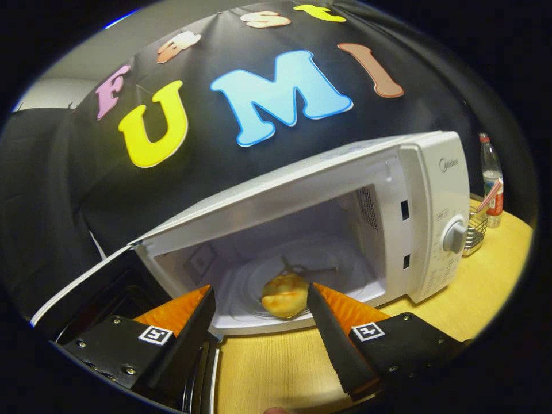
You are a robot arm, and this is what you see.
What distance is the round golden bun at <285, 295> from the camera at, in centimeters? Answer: 21.2 cm
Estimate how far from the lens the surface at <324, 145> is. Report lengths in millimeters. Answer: 486 mm
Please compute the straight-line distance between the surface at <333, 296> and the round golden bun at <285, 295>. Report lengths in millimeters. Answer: 114 mm
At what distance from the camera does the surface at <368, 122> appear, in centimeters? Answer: 44.8 cm
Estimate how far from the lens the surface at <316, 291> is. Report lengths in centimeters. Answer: 12.8 cm
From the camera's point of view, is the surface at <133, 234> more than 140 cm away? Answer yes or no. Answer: no
